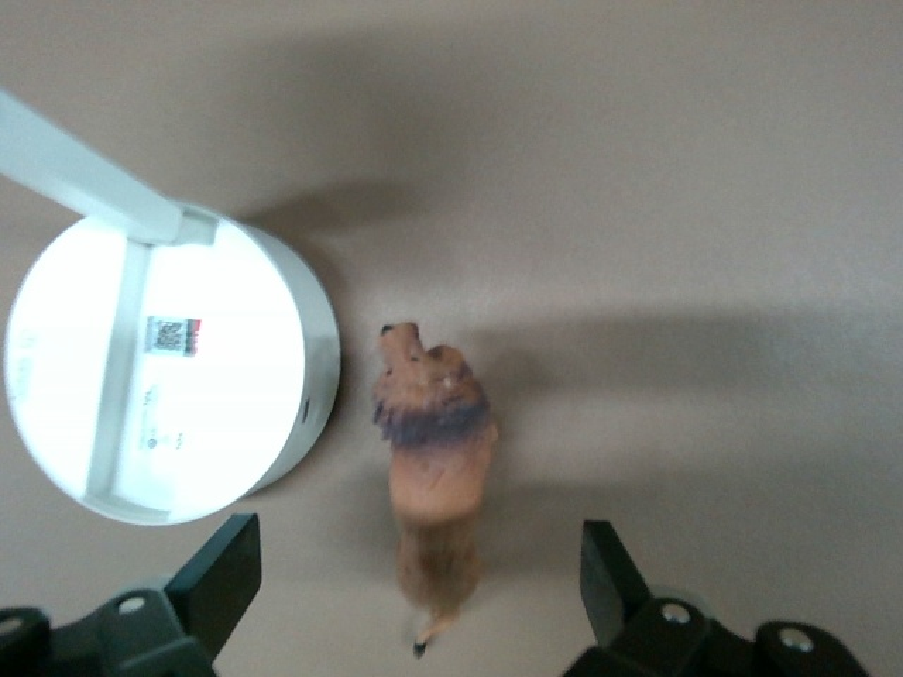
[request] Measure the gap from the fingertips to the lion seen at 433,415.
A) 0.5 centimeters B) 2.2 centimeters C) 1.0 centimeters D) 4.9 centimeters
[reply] D
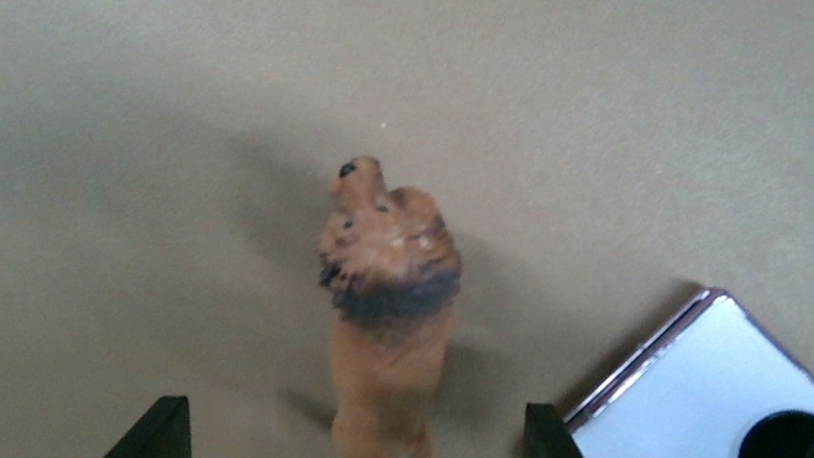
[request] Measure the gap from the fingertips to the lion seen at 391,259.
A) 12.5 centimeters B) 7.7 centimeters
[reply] B
